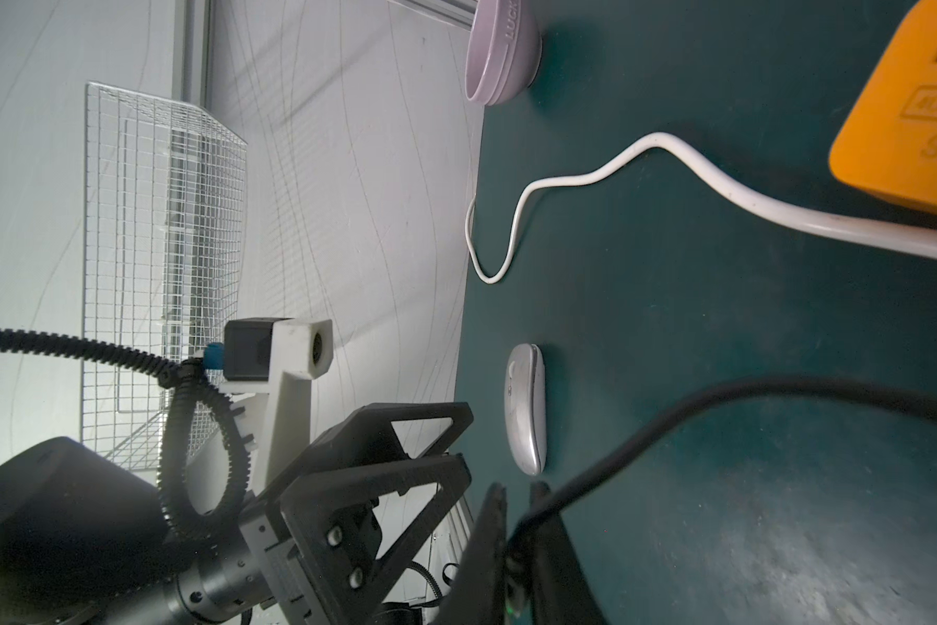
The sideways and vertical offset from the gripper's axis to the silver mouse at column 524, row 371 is 1.0 cm to the right and 10.7 cm down.
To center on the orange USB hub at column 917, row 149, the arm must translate right.
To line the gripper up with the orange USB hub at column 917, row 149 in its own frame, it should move 11.0 cm to the right and 8.0 cm up.
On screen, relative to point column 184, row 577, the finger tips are higher.
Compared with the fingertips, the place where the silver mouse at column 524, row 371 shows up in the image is higher.
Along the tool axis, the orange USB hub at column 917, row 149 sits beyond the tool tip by 4.2 cm.
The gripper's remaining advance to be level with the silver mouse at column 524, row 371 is 20.0 cm.
